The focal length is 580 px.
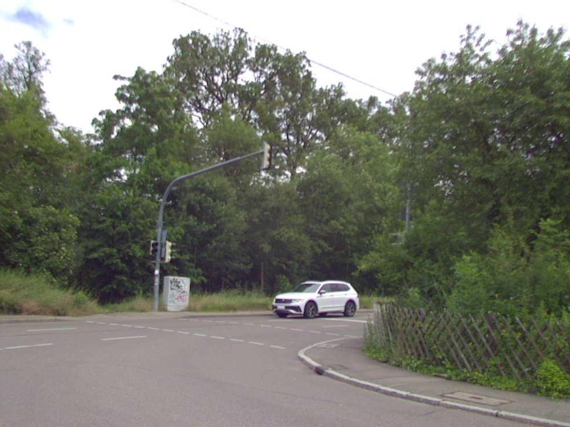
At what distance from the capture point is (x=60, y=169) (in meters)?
27.8

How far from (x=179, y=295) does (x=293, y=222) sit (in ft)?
42.0

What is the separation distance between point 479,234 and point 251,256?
2464 centimetres

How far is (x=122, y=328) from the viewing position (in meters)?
17.7

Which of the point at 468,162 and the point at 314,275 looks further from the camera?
the point at 314,275

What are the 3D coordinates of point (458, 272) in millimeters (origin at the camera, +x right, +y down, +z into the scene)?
(3695, 1240, 12712)

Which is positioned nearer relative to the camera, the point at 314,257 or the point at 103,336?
the point at 103,336

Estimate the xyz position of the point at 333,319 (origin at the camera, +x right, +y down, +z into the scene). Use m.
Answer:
(2.10, 4.60, 25.70)

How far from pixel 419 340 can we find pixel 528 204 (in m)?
3.94

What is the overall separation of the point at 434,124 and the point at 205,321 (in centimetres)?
1282

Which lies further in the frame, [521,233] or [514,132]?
[514,132]

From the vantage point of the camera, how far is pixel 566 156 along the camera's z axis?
504 inches

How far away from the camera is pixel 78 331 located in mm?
15946

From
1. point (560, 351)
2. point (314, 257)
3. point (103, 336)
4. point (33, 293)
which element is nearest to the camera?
point (560, 351)

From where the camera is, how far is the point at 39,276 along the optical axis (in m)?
23.1

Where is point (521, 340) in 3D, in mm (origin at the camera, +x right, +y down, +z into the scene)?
(3619, 1924, 9180)

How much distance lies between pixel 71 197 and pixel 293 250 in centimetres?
1424

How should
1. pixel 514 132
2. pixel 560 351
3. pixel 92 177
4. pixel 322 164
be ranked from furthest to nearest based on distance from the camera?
pixel 322 164 > pixel 92 177 > pixel 514 132 > pixel 560 351

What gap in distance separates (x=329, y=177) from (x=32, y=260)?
2149 centimetres

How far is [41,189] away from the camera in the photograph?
87.0ft

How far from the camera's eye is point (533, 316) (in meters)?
9.65

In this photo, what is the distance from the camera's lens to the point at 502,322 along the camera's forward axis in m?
9.20

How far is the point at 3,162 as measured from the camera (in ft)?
83.8
